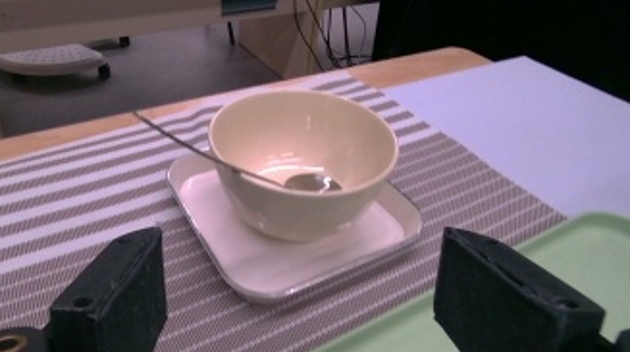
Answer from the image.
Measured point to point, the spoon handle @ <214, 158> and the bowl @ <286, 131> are 8.7 cm apart.
